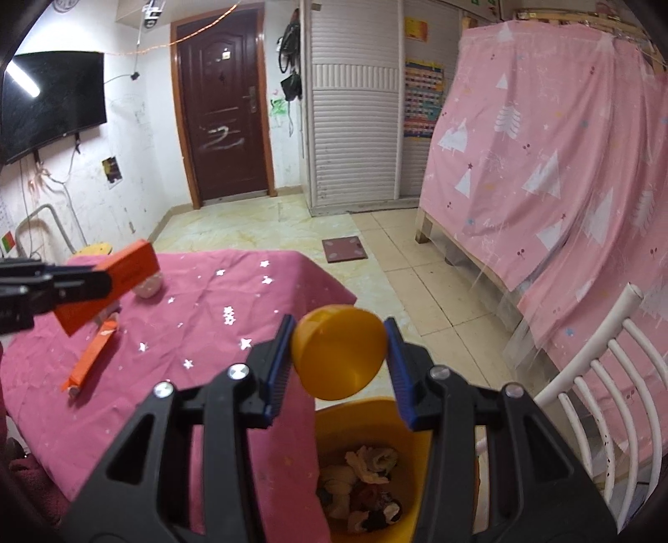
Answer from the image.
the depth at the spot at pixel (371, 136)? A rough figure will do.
Approx. 1.8 m
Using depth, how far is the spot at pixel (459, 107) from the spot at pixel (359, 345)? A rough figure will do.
Approx. 1.6 m
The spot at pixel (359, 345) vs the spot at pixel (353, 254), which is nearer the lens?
The spot at pixel (359, 345)
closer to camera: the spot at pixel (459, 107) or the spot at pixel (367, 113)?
The spot at pixel (459, 107)
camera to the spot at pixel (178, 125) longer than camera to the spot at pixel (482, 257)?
Yes
